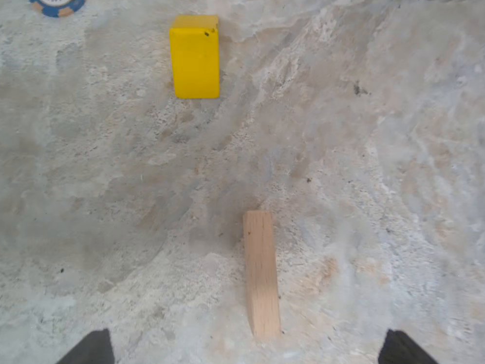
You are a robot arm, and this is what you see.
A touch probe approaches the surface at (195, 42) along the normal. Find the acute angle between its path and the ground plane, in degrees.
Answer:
48
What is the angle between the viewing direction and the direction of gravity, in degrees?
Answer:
9
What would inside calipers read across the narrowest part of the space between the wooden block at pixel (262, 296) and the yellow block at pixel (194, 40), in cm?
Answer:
7.6
